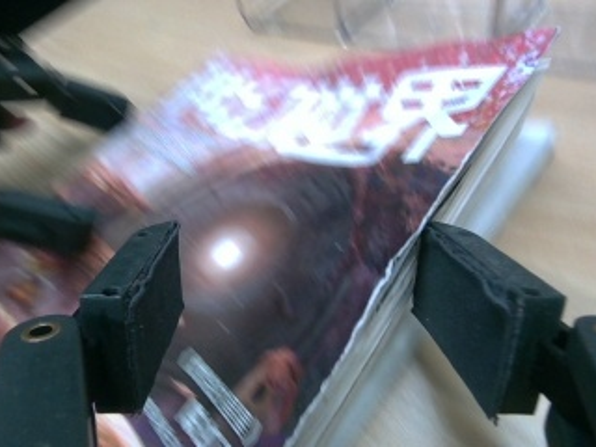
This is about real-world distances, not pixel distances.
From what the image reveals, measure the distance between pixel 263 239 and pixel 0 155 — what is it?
23.1 centimetres

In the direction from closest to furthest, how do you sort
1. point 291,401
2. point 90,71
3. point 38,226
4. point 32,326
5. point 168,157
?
point 32,326 → point 291,401 → point 38,226 → point 168,157 → point 90,71

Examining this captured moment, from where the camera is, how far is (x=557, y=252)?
0.128 m

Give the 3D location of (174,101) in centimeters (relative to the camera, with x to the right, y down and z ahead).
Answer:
(-7.0, -6.9, 22.5)

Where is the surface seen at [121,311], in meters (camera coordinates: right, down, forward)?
(-0.029, 0.015, 0.064)

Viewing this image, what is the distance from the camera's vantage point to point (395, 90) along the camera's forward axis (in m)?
0.164

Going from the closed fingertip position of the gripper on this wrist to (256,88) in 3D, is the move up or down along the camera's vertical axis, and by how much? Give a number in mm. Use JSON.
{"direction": "up", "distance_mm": 77}

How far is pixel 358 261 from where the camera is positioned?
11.4 cm

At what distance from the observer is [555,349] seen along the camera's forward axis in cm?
6.9

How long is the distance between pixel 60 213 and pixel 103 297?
0.103m

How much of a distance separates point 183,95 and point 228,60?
0.035 metres

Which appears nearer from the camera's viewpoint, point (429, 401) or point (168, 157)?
point (429, 401)

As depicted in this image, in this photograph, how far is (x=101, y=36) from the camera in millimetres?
343

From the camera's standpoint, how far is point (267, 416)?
106 mm

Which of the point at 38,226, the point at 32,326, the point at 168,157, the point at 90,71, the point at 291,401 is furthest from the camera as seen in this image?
the point at 90,71

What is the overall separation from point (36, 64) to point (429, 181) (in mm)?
208

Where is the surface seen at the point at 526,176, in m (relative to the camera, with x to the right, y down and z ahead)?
(0.079, -0.017, 0.147)

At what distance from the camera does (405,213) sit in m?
0.103

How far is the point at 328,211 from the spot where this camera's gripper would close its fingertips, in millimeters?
32

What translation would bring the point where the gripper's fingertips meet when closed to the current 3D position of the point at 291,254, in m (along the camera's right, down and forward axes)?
(-0.002, 0.004, 0.023)

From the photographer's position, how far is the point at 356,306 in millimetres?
109

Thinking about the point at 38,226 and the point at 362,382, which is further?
the point at 38,226

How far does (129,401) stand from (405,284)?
0.212 feet

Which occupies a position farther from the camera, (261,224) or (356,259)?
(261,224)

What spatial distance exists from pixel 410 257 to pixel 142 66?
262 millimetres

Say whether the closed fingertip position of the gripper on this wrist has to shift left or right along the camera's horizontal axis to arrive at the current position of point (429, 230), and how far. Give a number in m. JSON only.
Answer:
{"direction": "right", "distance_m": 0.030}

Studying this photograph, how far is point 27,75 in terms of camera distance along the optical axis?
0.191 m
